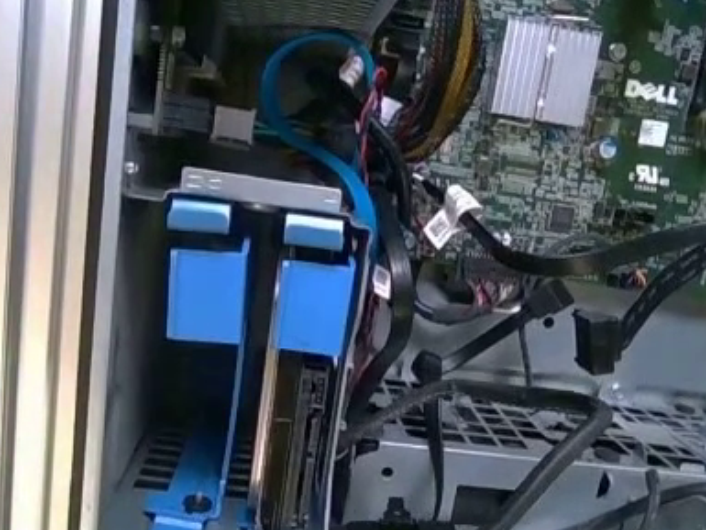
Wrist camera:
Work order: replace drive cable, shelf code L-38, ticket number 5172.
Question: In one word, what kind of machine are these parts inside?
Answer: Computer

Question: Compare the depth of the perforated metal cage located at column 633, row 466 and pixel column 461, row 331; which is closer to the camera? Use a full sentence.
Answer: Comparing the perforated metal cage located at column 633, row 466 and pixel column 461, row 331, the smaller distance from the camera belongs to the perforated metal cage located at column 633, row 466.

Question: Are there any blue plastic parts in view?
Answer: Yes, there are several.

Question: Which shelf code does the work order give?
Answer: The shelf code is L-38.

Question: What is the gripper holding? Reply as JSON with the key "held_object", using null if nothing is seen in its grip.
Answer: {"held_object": null}

